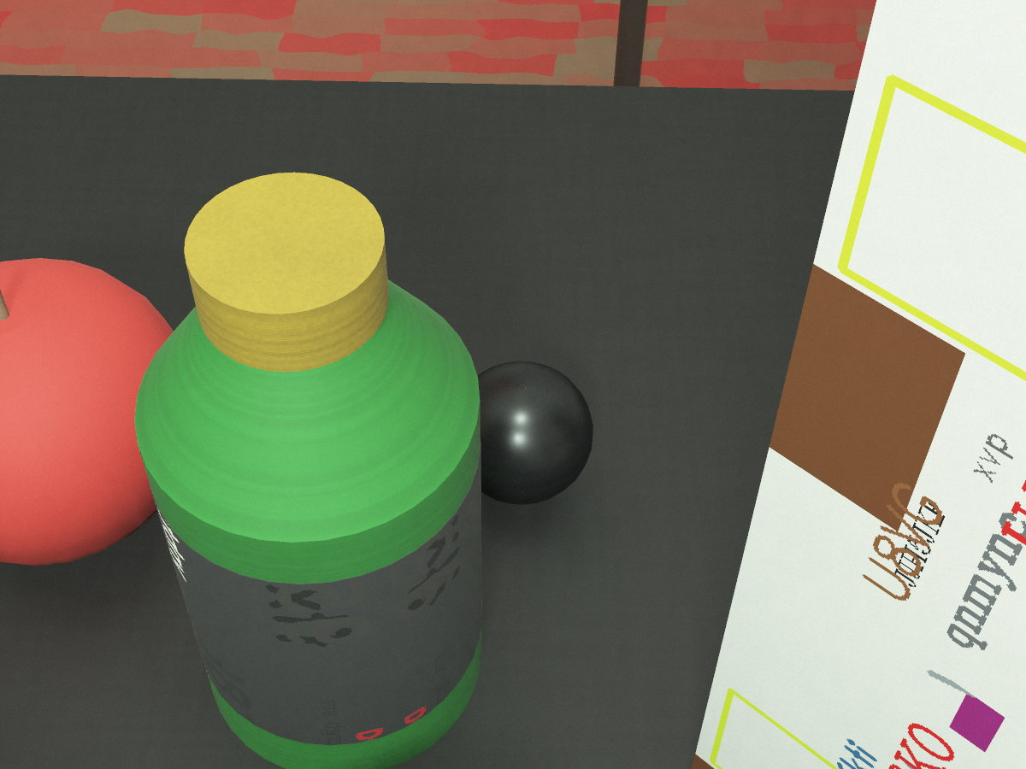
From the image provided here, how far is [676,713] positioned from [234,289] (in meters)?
0.146

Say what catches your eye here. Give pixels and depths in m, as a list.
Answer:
- ball [531, 432]: 0.323 m

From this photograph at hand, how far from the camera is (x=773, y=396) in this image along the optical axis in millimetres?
367

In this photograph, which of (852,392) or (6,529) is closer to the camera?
(852,392)

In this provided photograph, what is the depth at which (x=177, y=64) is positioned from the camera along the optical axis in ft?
5.566

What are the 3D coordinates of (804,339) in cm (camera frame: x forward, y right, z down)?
(18.9, 3.7, -0.6)

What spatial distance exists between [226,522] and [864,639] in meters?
0.100

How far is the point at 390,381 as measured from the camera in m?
0.235

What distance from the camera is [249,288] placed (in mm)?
219

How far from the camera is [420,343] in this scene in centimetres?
24.3

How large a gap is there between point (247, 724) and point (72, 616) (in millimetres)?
55

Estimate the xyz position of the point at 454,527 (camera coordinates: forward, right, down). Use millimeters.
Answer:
(257, -10, 25)

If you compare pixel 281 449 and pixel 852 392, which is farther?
pixel 281 449

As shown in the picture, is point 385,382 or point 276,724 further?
point 276,724

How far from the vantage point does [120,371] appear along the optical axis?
30.1 cm

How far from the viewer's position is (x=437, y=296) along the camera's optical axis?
1.270 feet

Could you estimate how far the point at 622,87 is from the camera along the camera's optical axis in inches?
17.37

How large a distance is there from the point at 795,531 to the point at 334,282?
0.250 feet
